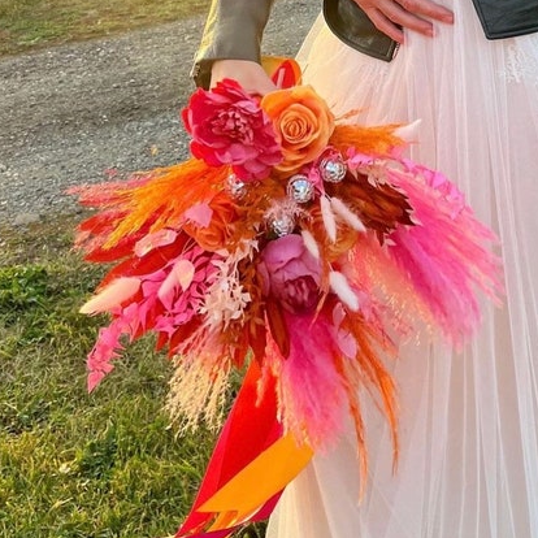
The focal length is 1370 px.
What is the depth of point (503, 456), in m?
1.98
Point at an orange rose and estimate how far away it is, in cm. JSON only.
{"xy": [299, 125], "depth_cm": 167.7}
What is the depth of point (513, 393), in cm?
199.0
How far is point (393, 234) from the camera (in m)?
1.70
